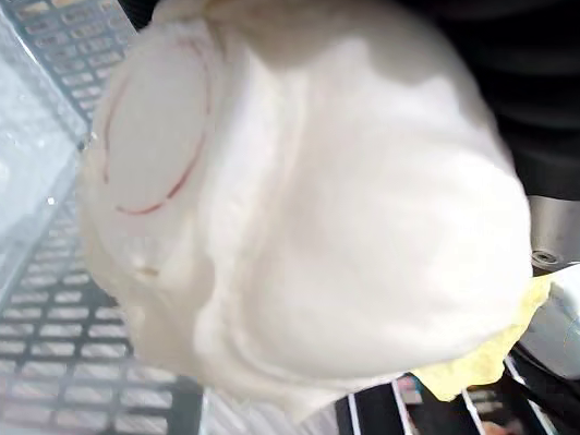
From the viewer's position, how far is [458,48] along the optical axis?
0.210 ft

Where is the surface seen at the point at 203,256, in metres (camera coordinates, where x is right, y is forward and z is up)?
(-0.017, 0.065, -0.008)

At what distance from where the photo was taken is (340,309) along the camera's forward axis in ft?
0.206

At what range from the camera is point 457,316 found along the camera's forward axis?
0.066m

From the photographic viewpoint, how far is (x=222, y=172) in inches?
2.45

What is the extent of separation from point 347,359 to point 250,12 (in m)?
0.071

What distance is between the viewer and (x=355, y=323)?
0.063 meters

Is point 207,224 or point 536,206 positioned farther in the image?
point 536,206

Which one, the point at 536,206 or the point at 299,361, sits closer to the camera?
the point at 299,361

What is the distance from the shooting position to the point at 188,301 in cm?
6.8

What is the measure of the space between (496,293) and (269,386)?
5.4cm

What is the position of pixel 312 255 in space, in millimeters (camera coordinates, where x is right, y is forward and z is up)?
(4, 63, -7)

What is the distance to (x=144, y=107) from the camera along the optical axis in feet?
0.233

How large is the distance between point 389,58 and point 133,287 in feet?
0.235

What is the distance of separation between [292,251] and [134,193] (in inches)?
1.44

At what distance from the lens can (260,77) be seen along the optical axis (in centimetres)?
6.1

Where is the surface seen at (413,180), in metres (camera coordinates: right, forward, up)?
(0.023, 0.061, 0.007)

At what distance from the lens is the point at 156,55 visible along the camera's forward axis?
0.232ft

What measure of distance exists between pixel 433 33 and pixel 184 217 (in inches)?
2.33

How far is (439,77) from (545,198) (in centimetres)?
5.2

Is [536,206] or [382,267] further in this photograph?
[536,206]
